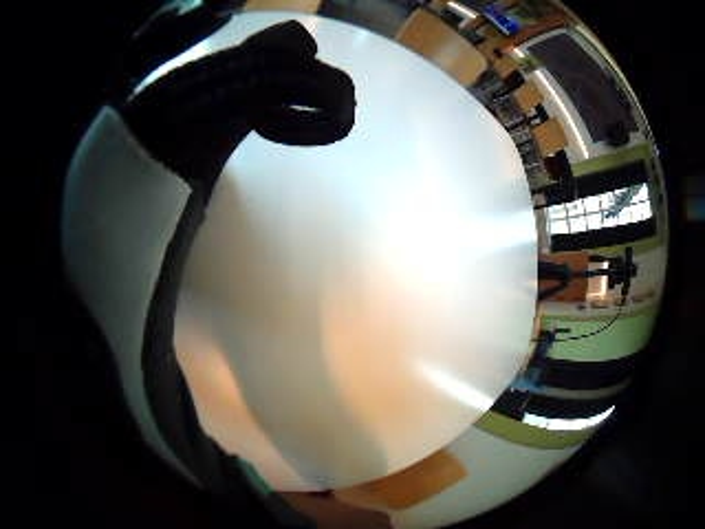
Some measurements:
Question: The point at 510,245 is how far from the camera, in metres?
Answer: About 0.232 metres.

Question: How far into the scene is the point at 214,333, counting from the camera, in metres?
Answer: 0.087 metres.

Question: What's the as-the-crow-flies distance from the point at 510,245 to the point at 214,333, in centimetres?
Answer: Straight line: 41.2 centimetres.

